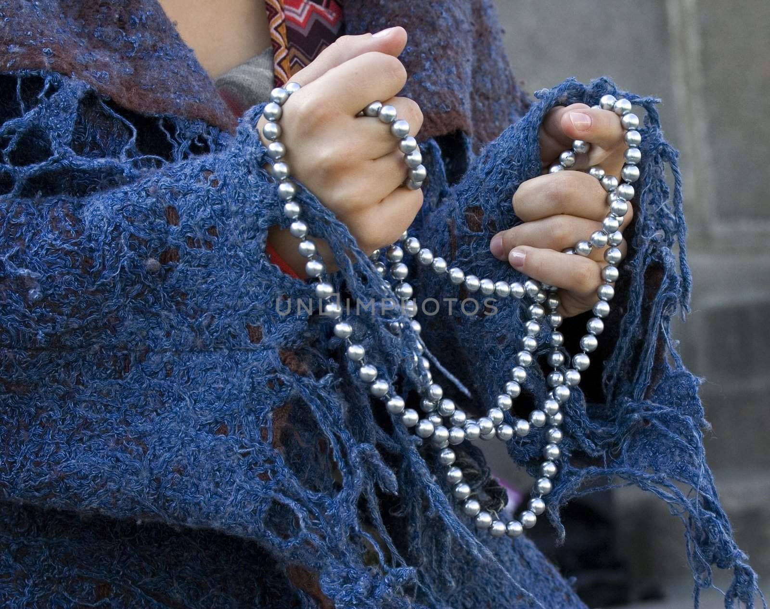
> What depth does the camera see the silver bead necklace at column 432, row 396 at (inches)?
roughly 19.7 in
